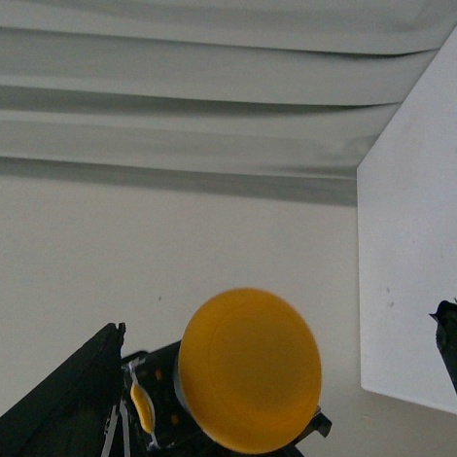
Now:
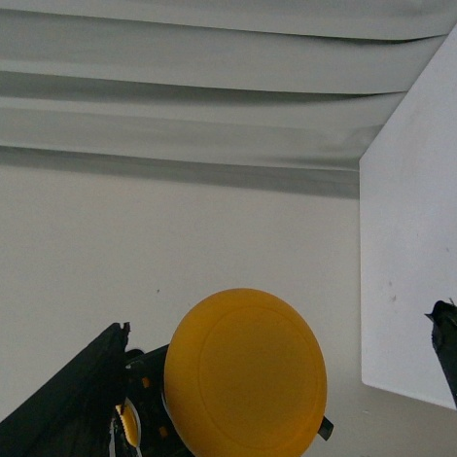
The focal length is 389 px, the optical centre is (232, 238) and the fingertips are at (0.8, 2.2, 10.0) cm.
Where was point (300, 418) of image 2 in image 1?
[298, 401]
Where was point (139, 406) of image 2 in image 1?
[153, 396]
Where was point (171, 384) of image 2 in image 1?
[185, 371]
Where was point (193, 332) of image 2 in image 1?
[203, 325]
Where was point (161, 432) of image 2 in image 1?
[173, 419]
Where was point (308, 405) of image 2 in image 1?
[305, 390]
